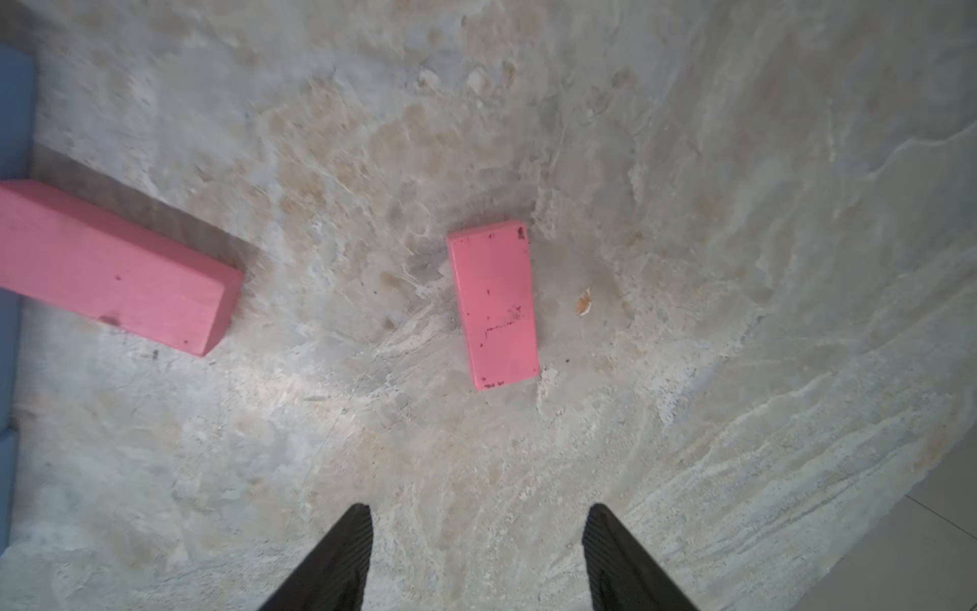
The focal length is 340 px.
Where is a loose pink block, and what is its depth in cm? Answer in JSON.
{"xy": [494, 306], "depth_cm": 13.3}
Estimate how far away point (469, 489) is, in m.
0.183
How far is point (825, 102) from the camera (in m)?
0.147
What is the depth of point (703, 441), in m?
0.204
